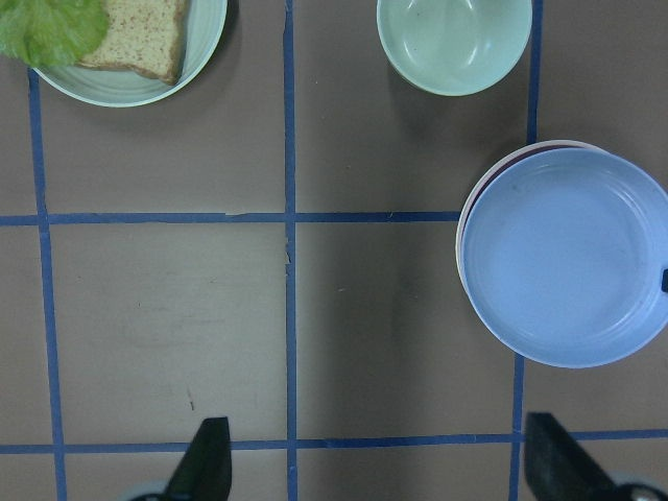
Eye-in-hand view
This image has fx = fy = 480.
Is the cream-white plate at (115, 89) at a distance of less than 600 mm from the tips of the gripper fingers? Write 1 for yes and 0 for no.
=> 1
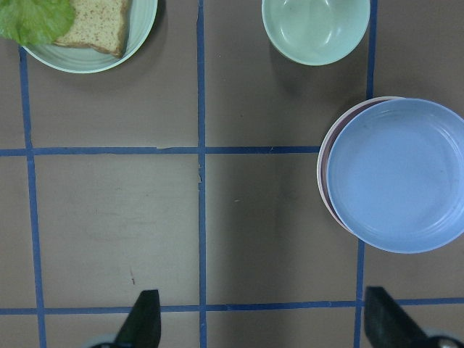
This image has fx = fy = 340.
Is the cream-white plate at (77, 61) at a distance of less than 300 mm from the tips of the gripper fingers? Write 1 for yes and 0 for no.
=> 0
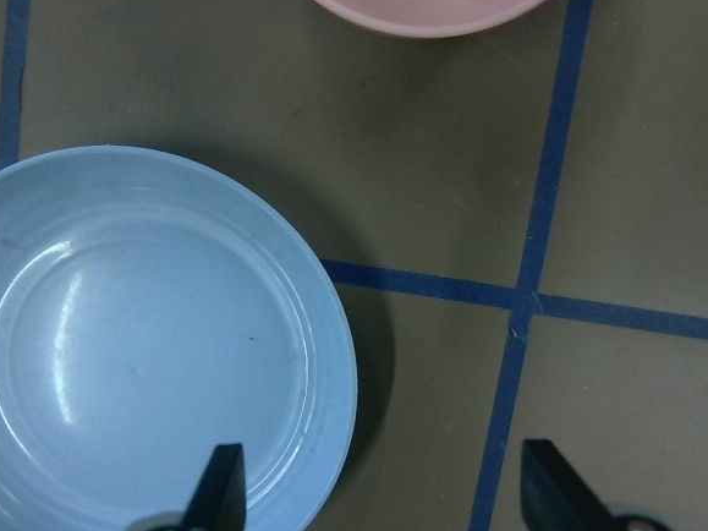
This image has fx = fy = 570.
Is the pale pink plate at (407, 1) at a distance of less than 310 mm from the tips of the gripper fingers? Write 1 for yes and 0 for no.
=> 1
